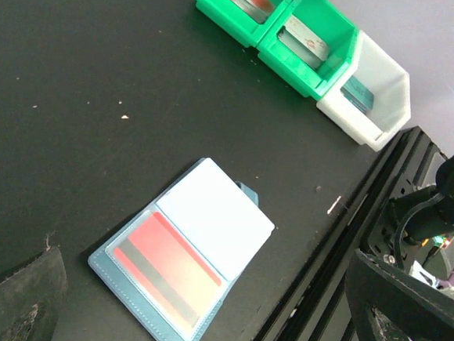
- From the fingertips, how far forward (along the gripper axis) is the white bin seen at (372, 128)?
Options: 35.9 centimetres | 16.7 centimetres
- 35.9 centimetres
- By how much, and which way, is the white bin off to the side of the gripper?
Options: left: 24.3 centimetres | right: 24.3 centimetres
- right: 24.3 centimetres
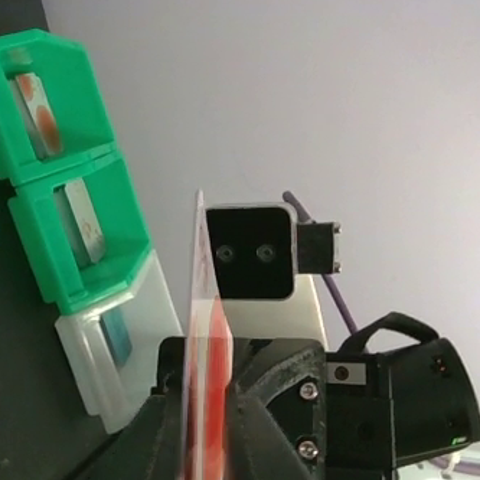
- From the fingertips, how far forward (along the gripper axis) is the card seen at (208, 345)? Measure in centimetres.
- 0.5 centimetres
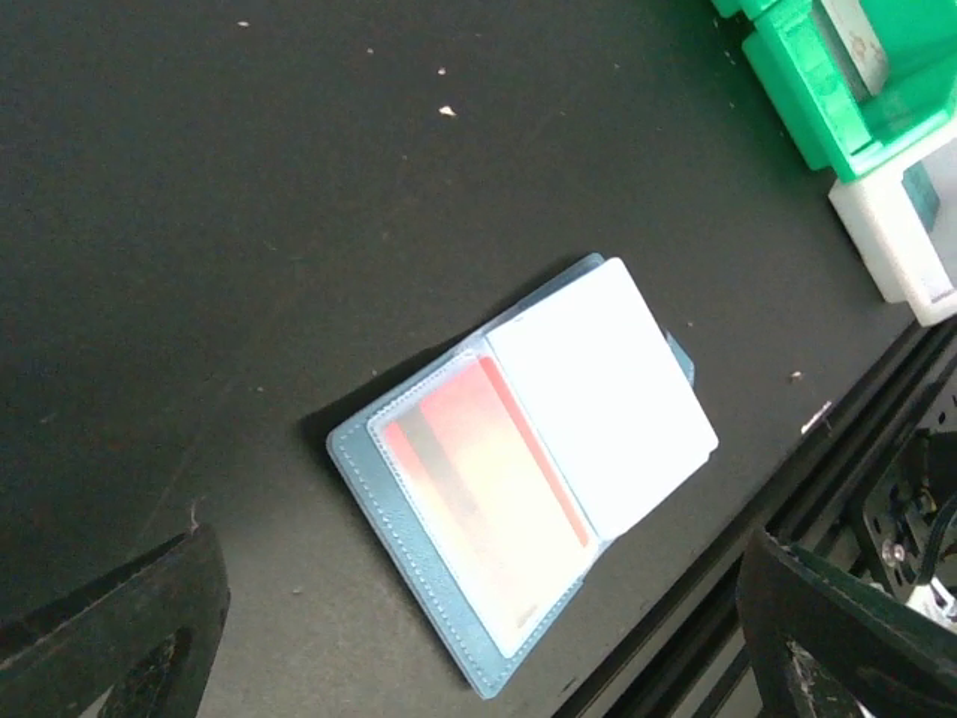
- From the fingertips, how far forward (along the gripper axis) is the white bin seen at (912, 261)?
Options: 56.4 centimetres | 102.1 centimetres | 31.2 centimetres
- 31.2 centimetres
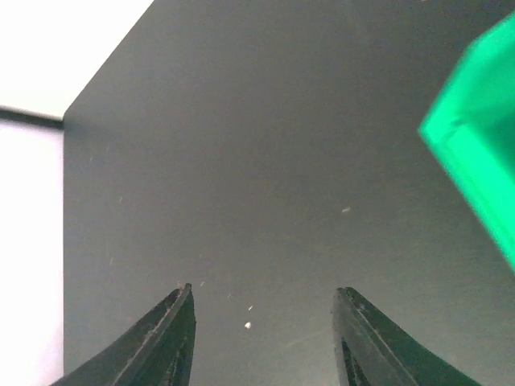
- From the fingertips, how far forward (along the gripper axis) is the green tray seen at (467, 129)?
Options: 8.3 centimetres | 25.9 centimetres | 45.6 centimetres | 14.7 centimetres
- 8.3 centimetres
